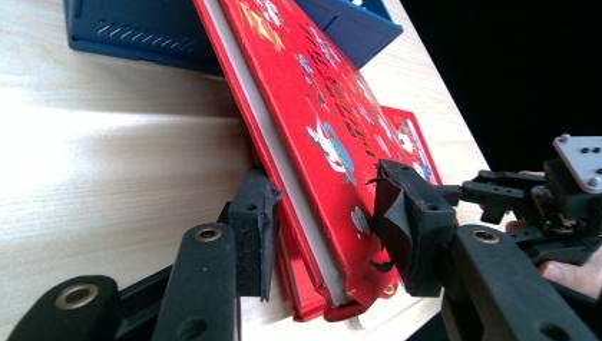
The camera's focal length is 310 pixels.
[request] In terms of distance from the camera, does the point at [392, 33] exceed the board-and-page block at [300, 176]?
A) Yes
B) No
[reply] A)
[request] Depth of the point at [96, 89] from the viewer?
A) 12.3 cm
B) 29.2 cm
C) 8.0 cm
D) 18.9 cm
[reply] D)
[request] Tell me the distance between the camera and the point at [354, 36].
A) 27.7 cm
B) 53.2 cm
[reply] A)
